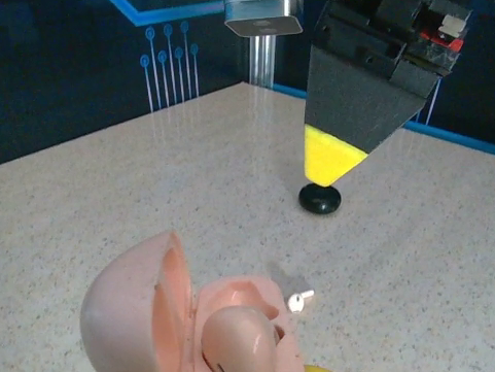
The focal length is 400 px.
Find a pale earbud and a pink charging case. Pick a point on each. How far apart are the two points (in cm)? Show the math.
Pale earbud: pixel (239, 337), depth ≈ 6.5 cm
Pink charging case: pixel (142, 322), depth ≈ 5.9 cm
Offset across the image ≈ 1.5 cm
Depth offset = 6.5 - 5.9 = 0.6 cm
Total distance = √(offset across the image² + depth offset²) = √(1.5² + 0.6²) = 1.6 cm
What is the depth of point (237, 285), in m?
0.095
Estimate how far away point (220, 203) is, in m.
0.480
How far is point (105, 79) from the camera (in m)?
0.624
